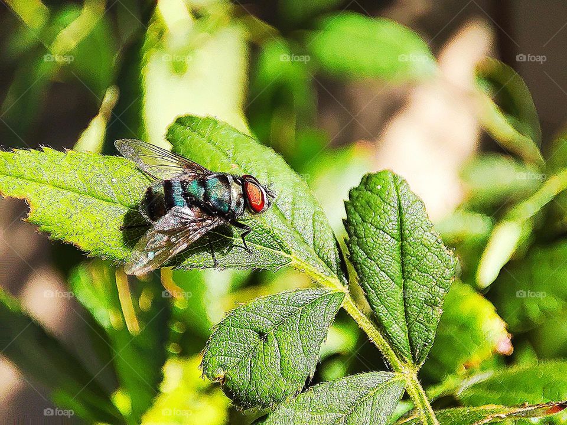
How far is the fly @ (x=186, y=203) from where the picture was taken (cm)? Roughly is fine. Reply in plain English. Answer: In camera coordinates, the fly @ (x=186, y=203) has a depth of 6 centimeters.
